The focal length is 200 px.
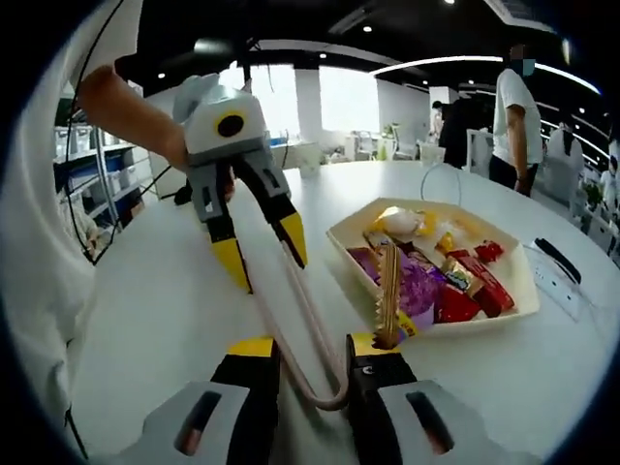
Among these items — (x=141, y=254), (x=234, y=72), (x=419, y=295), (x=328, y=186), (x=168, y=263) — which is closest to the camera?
(x=419, y=295)

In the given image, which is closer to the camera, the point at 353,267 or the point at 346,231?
the point at 353,267

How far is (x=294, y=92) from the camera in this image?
146.83 inches

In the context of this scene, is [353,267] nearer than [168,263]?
Yes

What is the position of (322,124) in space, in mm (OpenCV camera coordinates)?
(202, -2685, 4235)

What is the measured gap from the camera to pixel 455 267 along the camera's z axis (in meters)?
0.143

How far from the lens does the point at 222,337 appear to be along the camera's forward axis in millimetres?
123

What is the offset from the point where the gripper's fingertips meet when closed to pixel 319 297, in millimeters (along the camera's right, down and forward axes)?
(-7, -10, 28)

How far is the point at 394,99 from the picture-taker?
4.208 m

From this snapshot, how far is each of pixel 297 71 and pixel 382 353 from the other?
17.038 ft

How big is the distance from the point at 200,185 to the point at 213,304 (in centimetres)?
10.6

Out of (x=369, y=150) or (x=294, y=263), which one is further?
(x=369, y=150)

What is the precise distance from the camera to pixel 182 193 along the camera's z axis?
425 mm

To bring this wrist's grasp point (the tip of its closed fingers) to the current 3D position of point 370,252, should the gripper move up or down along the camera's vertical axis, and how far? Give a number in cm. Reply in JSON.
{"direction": "up", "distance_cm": 4.5}

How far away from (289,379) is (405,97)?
6.301 meters

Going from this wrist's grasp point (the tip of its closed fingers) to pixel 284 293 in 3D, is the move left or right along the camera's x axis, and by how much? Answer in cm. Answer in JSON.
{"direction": "left", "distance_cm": 3.5}

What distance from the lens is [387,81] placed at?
3.955 metres

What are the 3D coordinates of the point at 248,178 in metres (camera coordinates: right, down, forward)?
(-0.065, -0.061, 0.192)

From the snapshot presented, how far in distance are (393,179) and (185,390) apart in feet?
1.743

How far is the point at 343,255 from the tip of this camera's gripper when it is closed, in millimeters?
57

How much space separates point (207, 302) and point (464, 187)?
0.611 metres

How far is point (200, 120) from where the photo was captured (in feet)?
0.410

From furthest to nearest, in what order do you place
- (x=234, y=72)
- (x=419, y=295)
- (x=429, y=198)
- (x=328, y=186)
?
(x=234, y=72) → (x=328, y=186) → (x=429, y=198) → (x=419, y=295)

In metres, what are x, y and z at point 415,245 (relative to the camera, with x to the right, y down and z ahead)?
(0.098, 0.005, 0.182)

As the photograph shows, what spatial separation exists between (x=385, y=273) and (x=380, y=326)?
23 millimetres

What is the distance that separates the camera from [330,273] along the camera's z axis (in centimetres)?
18.2

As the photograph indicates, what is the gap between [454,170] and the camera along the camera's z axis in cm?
64.8
